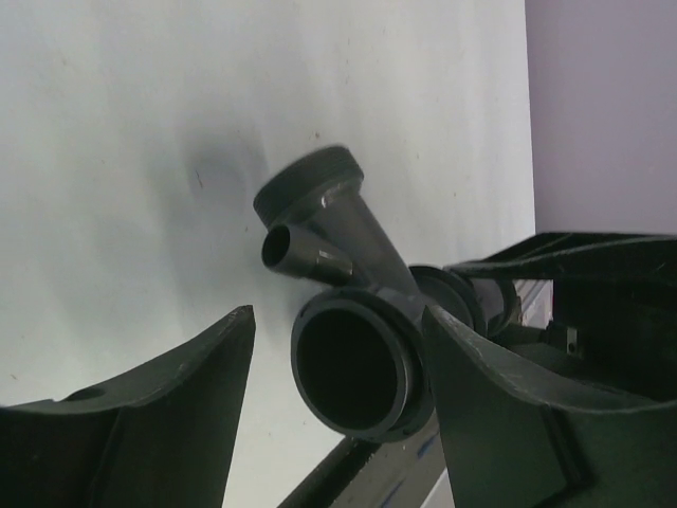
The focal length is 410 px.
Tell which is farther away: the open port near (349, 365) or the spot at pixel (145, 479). the open port near (349, 365)
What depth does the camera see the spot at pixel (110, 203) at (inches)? 8.0 in
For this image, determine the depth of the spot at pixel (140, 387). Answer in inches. 3.1 in
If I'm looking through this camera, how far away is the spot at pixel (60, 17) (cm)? 18.3 cm
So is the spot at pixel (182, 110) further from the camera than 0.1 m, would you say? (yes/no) yes
